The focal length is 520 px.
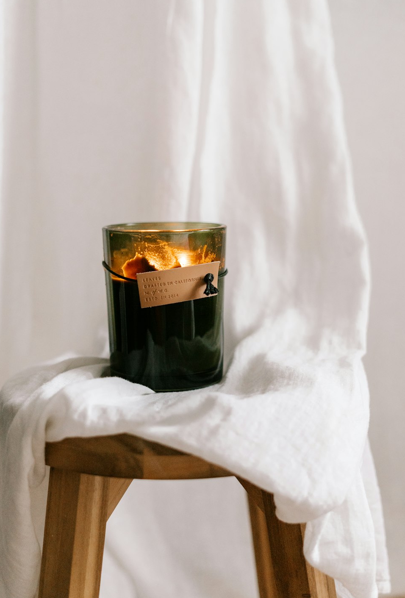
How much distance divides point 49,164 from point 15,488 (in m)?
0.44

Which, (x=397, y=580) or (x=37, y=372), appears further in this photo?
(x=397, y=580)

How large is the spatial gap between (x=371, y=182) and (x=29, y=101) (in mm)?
535

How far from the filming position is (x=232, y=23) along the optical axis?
702 mm

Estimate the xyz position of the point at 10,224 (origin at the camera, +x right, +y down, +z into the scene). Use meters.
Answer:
(-0.26, -0.10, 0.69)

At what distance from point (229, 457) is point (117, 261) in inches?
9.5

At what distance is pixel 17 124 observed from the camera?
68 cm

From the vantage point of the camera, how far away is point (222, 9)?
2.28 ft

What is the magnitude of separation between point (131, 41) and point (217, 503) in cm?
73

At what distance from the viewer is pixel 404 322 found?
2.86 feet

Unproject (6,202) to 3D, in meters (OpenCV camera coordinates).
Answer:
(-0.25, -0.12, 0.66)

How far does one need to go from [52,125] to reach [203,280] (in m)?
0.34

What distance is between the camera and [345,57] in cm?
82

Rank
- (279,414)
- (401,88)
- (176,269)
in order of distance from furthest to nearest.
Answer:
1. (401,88)
2. (176,269)
3. (279,414)

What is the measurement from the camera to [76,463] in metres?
0.42

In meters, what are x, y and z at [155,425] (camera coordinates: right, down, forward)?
(-0.04, 0.10, 0.40)

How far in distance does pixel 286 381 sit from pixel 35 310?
0.41 m

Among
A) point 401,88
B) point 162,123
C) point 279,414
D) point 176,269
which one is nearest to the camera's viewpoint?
point 279,414

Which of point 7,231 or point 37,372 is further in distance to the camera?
point 7,231

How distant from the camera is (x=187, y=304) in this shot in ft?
1.70

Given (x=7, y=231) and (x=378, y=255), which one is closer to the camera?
(x=7, y=231)

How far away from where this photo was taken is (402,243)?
33.7 inches

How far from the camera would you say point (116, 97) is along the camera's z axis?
2.32 feet
